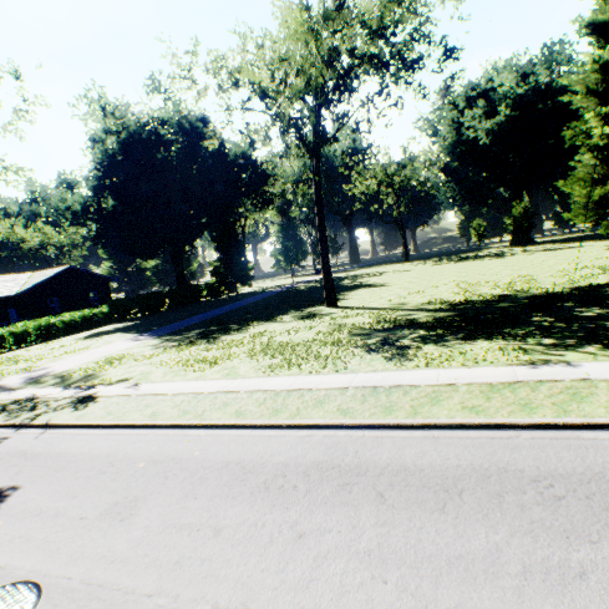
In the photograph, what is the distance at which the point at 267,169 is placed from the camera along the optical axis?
168ft

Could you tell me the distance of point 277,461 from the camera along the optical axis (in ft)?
24.1

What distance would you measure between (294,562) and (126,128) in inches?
1757

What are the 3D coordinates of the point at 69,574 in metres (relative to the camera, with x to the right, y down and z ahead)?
(-3.11, 3.58, 5.24)

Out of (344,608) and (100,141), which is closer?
(344,608)

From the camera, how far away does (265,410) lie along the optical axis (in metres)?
9.71

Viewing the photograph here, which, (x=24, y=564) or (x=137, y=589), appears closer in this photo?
(x=137, y=589)

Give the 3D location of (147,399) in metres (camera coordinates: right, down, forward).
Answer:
(-4.82, 2.92, 12.29)

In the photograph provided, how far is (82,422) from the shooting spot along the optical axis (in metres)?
11.0

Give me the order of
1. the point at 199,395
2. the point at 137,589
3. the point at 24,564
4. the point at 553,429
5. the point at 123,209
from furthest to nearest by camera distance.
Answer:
1. the point at 123,209
2. the point at 199,395
3. the point at 553,429
4. the point at 24,564
5. the point at 137,589

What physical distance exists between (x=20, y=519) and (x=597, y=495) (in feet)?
29.2

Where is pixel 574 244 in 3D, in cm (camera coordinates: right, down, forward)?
(3225, -710, 4718)

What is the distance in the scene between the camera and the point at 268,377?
40.9 feet

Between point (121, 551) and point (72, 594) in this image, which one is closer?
point (72, 594)

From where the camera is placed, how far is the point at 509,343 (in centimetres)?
1229

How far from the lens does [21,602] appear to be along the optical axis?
490cm

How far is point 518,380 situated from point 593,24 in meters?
40.2

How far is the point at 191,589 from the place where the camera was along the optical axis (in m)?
4.64

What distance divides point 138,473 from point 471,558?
241 inches

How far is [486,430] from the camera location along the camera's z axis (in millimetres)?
7236

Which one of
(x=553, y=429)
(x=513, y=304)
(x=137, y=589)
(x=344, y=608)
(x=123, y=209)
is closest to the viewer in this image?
(x=344, y=608)

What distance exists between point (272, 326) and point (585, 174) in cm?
3511

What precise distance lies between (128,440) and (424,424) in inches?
270
